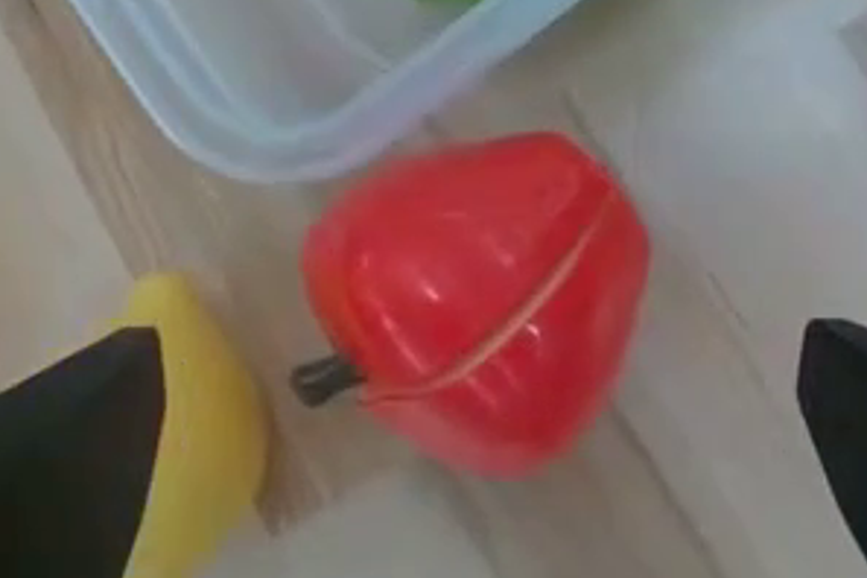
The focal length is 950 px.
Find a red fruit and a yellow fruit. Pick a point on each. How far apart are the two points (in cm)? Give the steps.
Red fruit: pixel (477, 296), depth ≈ 15.4 cm
Yellow fruit: pixel (197, 430), depth ≈ 17.9 cm
Offset across the image ≈ 5.8 cm
Depth offset = 17.9 − 15.4 = 2.5 cm
Total distance = √(offset across the image² + depth offset²) = √(5.8² + 2.5²) = 6.3 cm
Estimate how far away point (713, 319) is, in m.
0.189
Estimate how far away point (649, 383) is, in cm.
19.1
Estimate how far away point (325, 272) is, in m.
0.165
